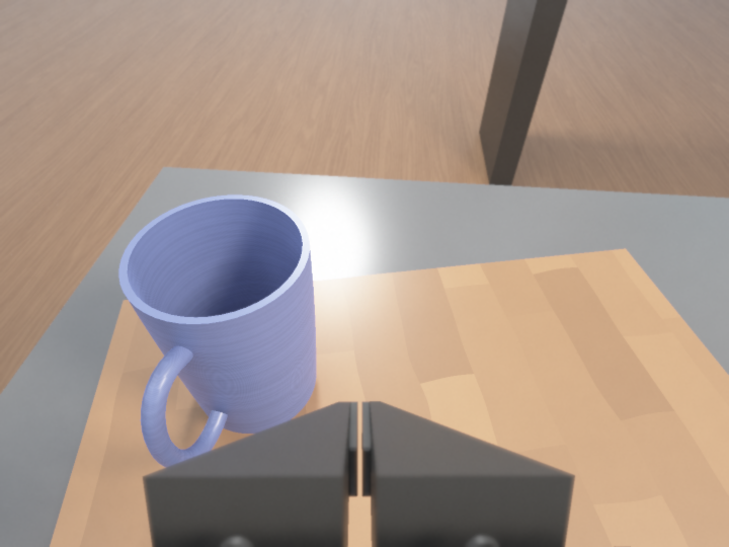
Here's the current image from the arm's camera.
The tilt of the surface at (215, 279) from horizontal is 87°.
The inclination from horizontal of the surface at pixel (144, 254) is 89°.
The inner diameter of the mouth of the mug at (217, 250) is 8 centimetres.
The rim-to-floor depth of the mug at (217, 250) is 12 centimetres.
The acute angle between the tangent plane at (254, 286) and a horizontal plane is 87°.
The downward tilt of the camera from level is 46°.
